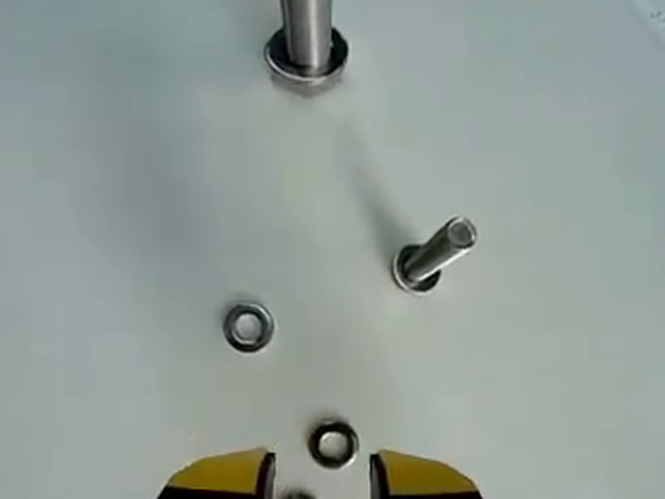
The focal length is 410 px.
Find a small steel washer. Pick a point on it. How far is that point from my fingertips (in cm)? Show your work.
Where the fingertips would meet: pixel (311, 466), depth ≈ 12.5 cm
Small steel washer: pixel (247, 311), depth ≈ 16.1 cm
Ahead = object depth - fingertip depth = 16.1 - 12.5 = 3.6 cm
Right of the fingertips ≈ -2.5 cm
Down from the fingertips ≈ -4.9 cm
Distance = sqrt(ahead^2 + right^2 + down^2) = sqrt(3.6^2 + (-2.5)^2 + (-4.9)^2) = 6.6 cm
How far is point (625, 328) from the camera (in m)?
0.152
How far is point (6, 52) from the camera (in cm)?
19.6
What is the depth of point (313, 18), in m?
0.130
